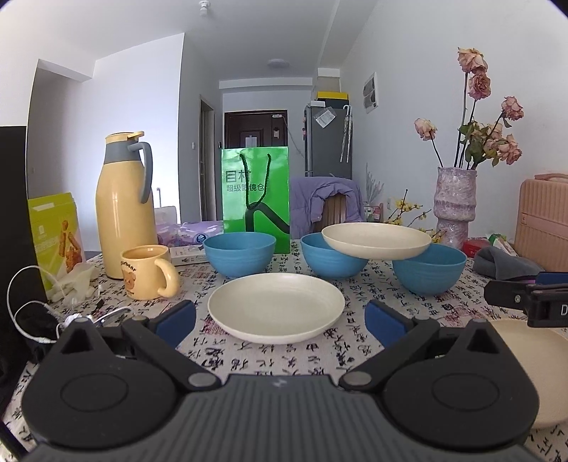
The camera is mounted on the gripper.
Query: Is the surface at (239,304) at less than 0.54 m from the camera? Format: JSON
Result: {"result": true}
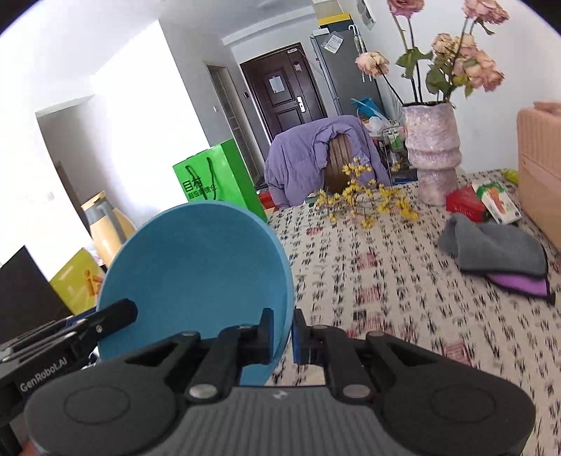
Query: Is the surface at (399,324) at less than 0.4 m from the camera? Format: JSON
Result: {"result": true}
